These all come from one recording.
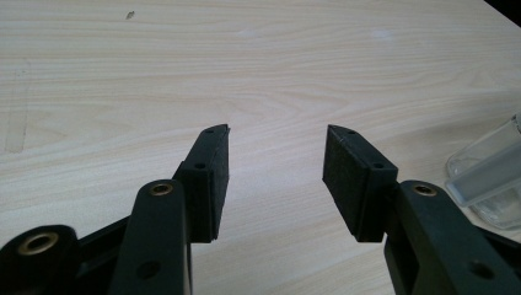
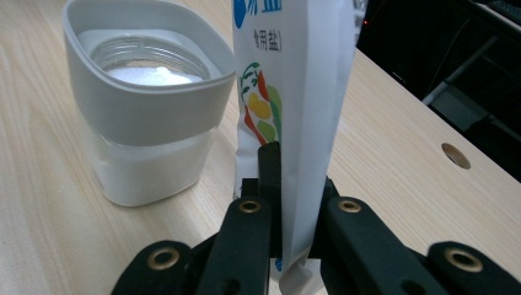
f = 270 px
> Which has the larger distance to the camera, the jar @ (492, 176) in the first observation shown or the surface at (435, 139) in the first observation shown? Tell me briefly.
The surface at (435, 139) in the first observation shown is the farther one.
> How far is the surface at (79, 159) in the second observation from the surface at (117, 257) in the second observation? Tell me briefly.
Straight line: 7.6 centimetres.
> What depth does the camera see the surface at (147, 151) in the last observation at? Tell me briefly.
About 13.6 centimetres from the camera.
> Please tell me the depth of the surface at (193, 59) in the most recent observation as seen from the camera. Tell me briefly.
The depth is 16.4 centimetres.
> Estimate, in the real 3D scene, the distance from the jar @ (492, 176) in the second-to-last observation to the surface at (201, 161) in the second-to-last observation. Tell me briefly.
Close to 19.7 centimetres.
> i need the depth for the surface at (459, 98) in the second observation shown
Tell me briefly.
I'd say 142.2 centimetres.
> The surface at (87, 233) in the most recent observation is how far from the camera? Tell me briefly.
Approximately 15.8 centimetres.
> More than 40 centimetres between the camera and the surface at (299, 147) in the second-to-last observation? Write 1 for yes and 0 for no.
0
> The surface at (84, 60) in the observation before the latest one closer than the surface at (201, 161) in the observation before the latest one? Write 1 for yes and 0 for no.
0
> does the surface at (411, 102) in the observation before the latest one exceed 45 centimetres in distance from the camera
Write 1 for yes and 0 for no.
0
